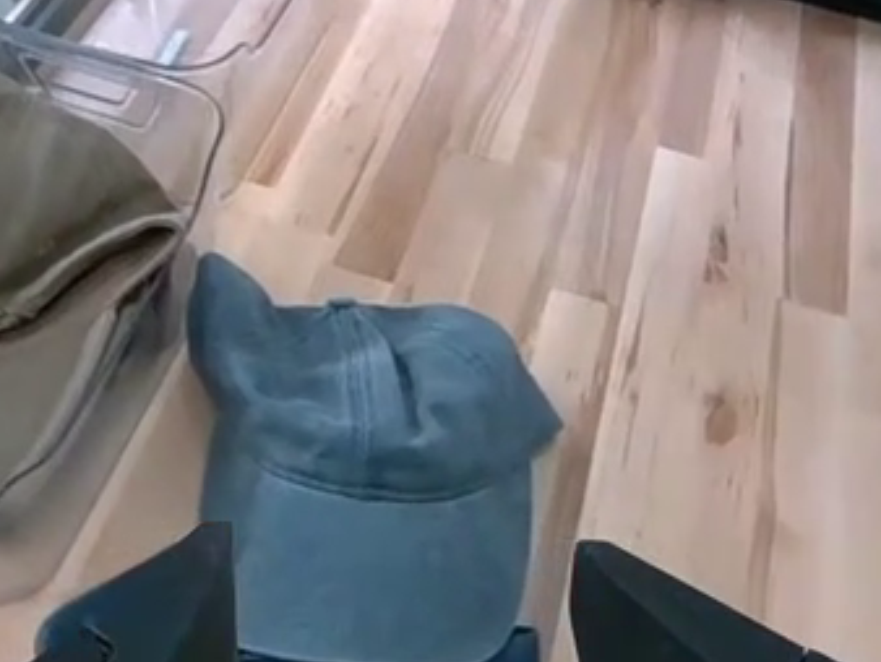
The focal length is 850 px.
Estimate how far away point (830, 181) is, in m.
0.570
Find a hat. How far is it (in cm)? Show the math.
Pixel: (384, 426)
Edge pixels: (212, 449), (530, 517)
Span in pixels = sqrt((530 - 212)^2 + (517 - 449)^2) = 325 px
True span ≈ 15.7 cm
Depth = focal length * true span / span in pixels = 850 * 15.7 / 325 = 41.1 cm
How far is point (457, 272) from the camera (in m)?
0.506
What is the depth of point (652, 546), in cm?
43.0
